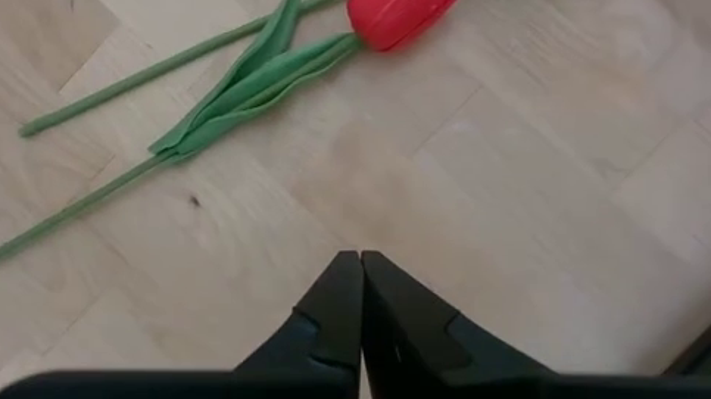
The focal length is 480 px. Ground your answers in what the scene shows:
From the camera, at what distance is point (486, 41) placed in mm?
220

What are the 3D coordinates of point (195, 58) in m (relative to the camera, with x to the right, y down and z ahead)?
(-0.079, -0.069, 0.224)

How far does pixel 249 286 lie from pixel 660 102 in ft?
0.655

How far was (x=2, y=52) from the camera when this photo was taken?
0.228m

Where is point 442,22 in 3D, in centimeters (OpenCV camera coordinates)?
(4.0, -8.2, 22.1)

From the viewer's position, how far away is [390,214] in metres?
0.218

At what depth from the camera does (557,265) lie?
215 millimetres

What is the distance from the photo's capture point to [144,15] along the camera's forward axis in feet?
0.741

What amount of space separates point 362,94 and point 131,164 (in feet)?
0.383

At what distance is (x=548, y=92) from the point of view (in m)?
0.218

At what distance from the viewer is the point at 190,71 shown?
224 millimetres

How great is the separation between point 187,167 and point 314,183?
0.062m

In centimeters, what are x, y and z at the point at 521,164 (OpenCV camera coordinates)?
(7.3, -1.6, 21.7)

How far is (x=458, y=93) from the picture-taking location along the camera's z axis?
0.219 m

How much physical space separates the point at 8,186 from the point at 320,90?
0.165m

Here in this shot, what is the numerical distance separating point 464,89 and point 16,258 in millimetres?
232

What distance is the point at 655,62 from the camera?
0.217m

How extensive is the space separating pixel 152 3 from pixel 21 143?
0.097m
